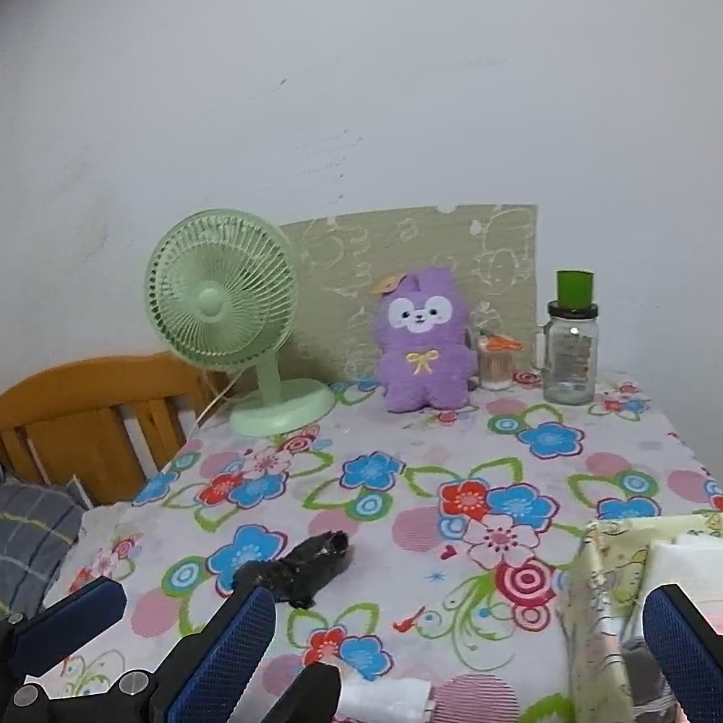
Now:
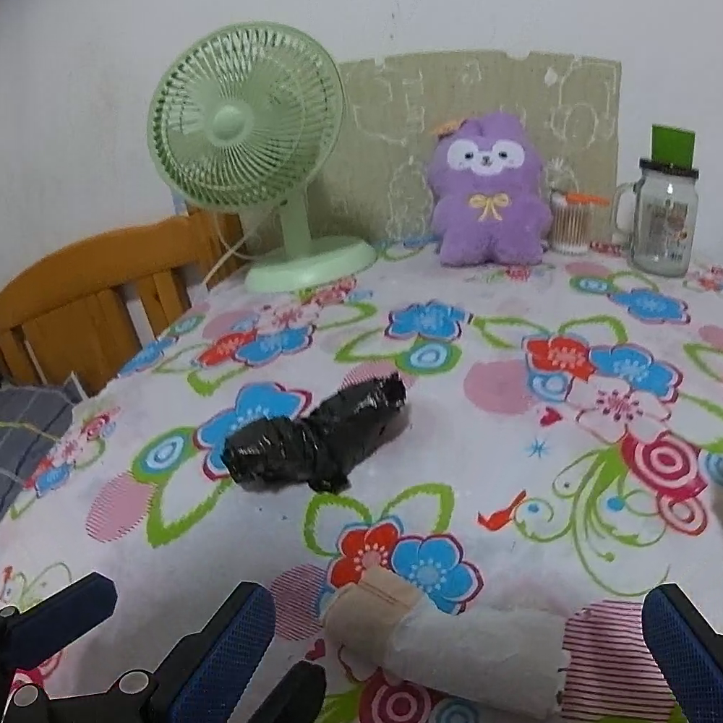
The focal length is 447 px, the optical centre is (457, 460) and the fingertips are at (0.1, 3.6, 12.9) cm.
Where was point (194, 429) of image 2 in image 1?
[204, 558]
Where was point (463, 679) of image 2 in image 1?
[377, 716]
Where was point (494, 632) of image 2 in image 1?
[392, 690]
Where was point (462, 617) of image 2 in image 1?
[378, 682]
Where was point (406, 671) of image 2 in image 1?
[347, 712]
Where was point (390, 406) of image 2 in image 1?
[337, 553]
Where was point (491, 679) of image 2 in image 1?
[393, 716]
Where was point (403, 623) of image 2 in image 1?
[344, 686]
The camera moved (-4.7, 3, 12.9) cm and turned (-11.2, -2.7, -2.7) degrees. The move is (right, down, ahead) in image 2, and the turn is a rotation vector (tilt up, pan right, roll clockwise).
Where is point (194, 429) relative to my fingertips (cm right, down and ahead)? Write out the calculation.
Same point in image 1: (204, 558)
Lens distortion: too large to triangulate
Estimated depth ≈ 27.6 cm
Right of the camera ≈ -18.6 cm
Down from the camera ≈ -2.3 cm
Offset = (right, down, depth) − fingertips = (-18.6, -2.3, 27.6) − (0.1, 3.6, 12.9) = (-18.7, -5.9, 14.7) cm
Between the fingers? no
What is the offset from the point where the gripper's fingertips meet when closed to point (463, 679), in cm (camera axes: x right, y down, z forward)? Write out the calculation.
Same point in image 1: (377, 716)
Lens distortion: too large to triangulate
Estimated depth ≈ 14.1 cm
Right of the camera ≈ 0.2 cm
Down from the camera ≈ 7.5 cm
Offset = (right, down, depth) − fingertips = (0.2, 7.5, 14.1) − (0.1, 3.6, 12.9) = (0.1, 3.9, 1.2) cm
Between the fingers? no
